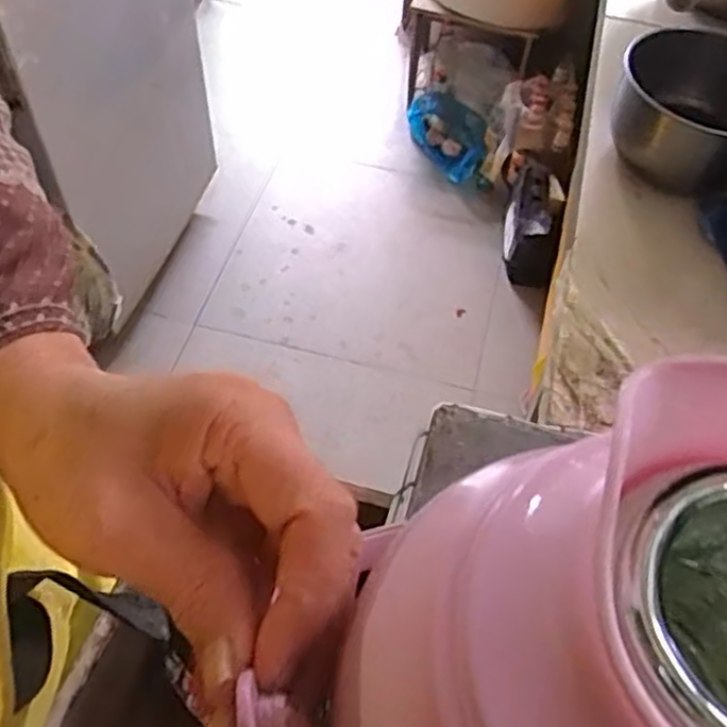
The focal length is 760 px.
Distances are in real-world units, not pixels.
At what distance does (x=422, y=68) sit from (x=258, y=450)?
2.124 meters

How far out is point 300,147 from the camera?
7.467 feet

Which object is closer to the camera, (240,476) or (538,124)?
(240,476)

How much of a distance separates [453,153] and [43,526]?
1.919 meters

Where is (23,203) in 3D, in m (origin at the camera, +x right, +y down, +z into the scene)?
(-0.131, -0.062, 0.295)

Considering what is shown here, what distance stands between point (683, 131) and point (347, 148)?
60.61 inches

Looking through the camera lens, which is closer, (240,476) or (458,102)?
(240,476)

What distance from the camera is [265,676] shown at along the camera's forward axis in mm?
196

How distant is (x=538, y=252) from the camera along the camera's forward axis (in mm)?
1690

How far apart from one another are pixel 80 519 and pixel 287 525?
0.058m

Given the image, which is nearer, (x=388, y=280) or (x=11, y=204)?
(x=11, y=204)

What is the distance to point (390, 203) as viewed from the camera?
80.02 inches

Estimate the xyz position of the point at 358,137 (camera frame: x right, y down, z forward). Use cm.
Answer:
(-1.3, -64.2, 214.1)

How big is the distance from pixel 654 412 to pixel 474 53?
84.41 inches

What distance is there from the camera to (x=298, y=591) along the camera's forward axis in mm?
197

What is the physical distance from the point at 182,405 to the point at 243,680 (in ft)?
0.243

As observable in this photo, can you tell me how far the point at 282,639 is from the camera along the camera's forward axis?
0.196 metres

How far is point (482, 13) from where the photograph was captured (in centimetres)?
185.0

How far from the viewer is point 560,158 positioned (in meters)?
1.767

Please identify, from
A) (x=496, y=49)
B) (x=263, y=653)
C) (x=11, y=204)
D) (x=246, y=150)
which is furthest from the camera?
(x=246, y=150)

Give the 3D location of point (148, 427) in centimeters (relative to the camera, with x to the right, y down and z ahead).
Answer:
(-6.1, 1.8, 21.9)

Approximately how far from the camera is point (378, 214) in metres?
2.043

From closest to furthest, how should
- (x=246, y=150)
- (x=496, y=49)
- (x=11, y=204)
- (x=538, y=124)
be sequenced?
(x=11, y=204) < (x=538, y=124) < (x=496, y=49) < (x=246, y=150)
